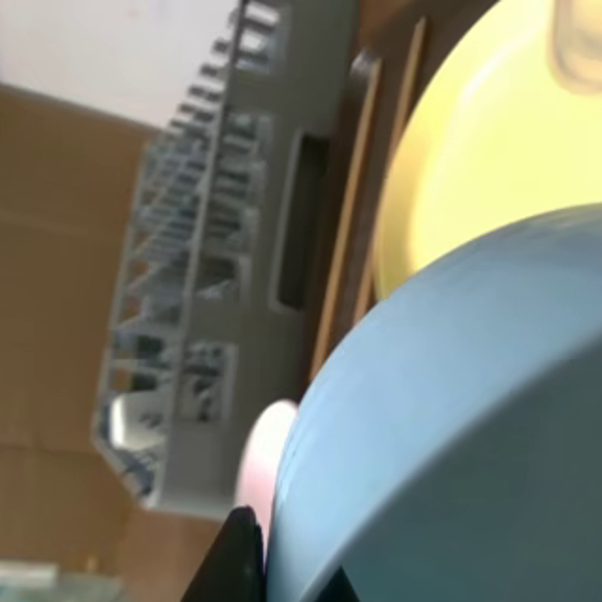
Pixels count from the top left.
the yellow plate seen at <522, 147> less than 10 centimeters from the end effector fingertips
No.
